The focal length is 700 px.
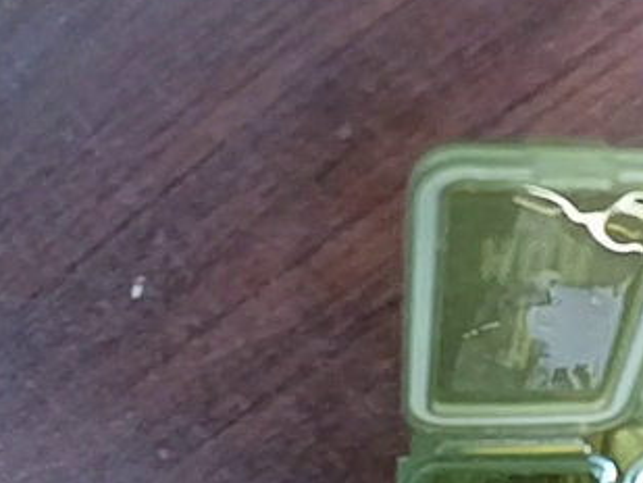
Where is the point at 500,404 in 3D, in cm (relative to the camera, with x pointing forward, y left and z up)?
(8.2, -2.2, -2.0)

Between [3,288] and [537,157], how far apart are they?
0.10 m

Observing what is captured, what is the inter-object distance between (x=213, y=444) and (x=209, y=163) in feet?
0.15

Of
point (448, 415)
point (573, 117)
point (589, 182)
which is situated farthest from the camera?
point (573, 117)

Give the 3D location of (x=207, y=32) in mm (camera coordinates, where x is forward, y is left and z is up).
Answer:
(110, 19, 34)

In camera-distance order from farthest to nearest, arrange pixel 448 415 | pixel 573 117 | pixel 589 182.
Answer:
pixel 573 117, pixel 448 415, pixel 589 182

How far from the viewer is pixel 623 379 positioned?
77 mm

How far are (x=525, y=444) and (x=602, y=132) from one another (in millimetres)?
50

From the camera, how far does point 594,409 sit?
0.264 feet

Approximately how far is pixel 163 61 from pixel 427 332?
6.5 cm

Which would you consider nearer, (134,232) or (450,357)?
(450,357)

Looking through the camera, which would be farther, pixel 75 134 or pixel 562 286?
pixel 75 134

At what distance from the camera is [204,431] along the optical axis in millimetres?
114

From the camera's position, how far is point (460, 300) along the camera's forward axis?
72 millimetres

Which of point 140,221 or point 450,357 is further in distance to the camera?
point 140,221

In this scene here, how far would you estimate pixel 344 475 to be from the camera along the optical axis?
0.11 metres

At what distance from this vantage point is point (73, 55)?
113 mm

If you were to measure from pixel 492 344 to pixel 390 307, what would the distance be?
3.4cm

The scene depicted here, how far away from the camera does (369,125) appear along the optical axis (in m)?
0.11

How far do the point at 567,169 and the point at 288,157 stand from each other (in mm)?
57

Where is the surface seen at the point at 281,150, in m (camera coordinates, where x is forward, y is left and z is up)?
(0.109, 0.006, 0.014)

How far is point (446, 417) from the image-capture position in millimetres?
83

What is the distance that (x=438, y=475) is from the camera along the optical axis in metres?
0.10
